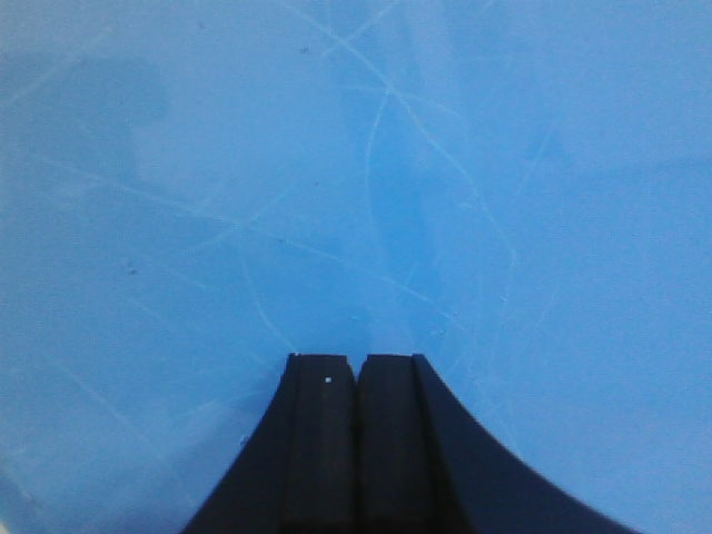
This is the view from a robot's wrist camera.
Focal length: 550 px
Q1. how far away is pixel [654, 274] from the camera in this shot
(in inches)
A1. 5.8 in.

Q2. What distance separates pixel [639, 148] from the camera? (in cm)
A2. 14.2 cm.

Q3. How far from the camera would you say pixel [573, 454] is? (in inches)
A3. 6.0 in.

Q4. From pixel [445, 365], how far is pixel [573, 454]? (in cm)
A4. 4.7 cm.

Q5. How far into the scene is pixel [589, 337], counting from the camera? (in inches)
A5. 5.8 in.

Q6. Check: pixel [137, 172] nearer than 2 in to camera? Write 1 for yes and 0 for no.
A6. 0

